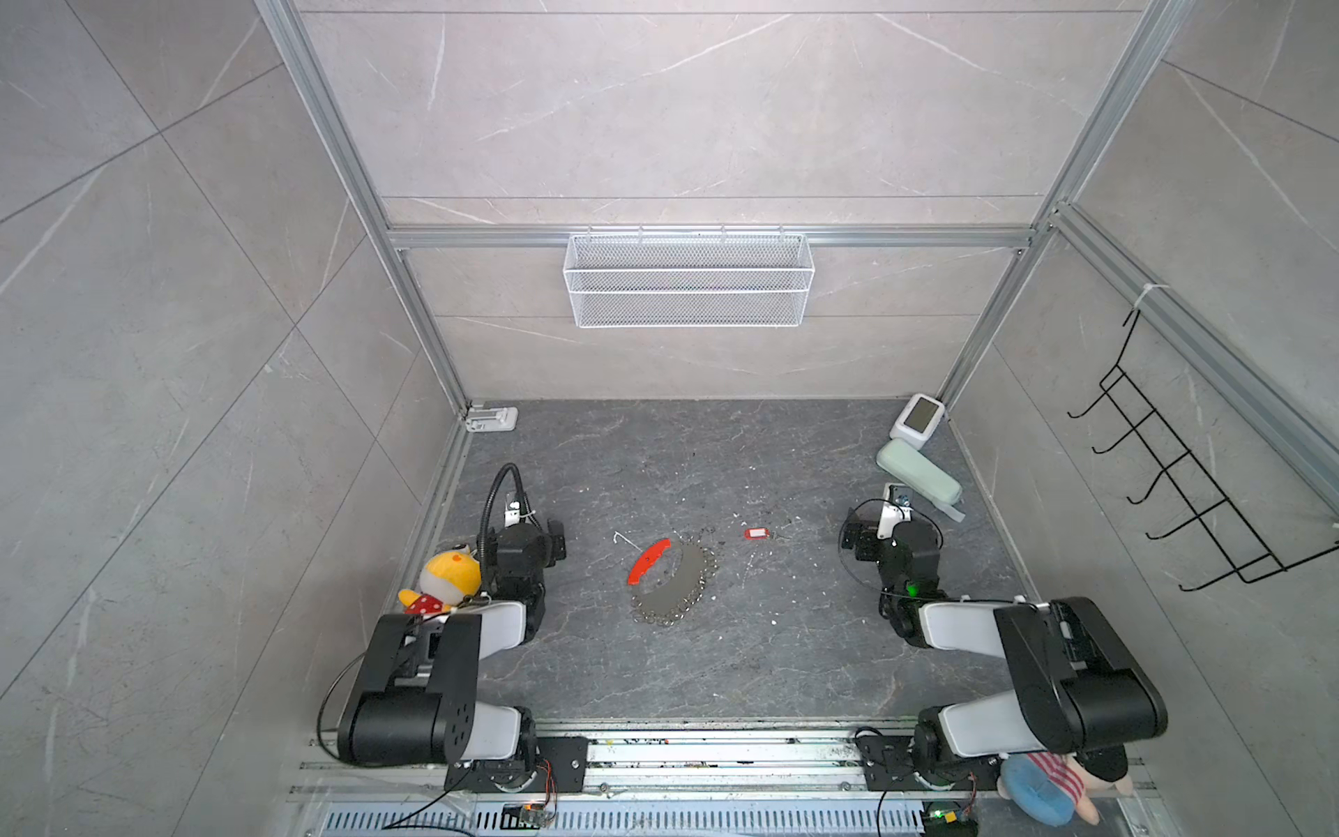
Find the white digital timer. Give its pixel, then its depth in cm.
(917, 421), 114.2 cm
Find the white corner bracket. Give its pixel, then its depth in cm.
(481, 418), 117.7 cm
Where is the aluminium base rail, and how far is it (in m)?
(686, 784), 0.741 m
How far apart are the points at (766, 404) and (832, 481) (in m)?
0.257
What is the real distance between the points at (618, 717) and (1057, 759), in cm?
61.9
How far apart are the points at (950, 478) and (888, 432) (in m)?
0.169
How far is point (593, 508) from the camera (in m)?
1.043
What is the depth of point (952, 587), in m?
0.929
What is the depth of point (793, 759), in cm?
76.7
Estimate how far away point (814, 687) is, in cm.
82.4
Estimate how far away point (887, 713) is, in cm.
80.0
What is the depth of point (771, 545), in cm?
99.1
